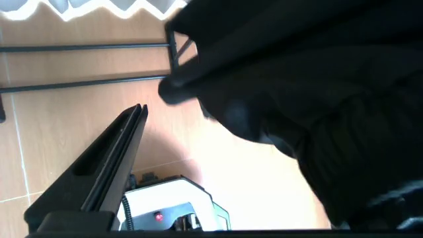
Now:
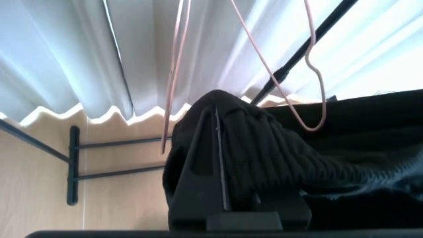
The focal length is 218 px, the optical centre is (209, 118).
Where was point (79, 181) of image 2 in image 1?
[3, 94]
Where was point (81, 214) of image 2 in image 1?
[14, 134]
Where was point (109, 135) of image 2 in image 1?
[37, 37]
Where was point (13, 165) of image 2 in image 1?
out of view
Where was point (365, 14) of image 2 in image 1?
out of view
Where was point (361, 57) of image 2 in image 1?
out of view
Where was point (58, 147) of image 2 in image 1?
out of view
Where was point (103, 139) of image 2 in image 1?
[29, 42]
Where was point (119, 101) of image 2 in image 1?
out of view
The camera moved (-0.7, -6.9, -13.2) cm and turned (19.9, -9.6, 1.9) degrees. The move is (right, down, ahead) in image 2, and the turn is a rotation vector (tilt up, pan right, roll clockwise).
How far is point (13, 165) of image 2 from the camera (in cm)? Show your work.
Same point in image 1: out of view, so can't triangulate
Depth by eye ≈ 105.6 cm
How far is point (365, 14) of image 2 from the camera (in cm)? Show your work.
Same point in image 1: out of view, so can't triangulate
Depth by eye ≈ 80.9 cm
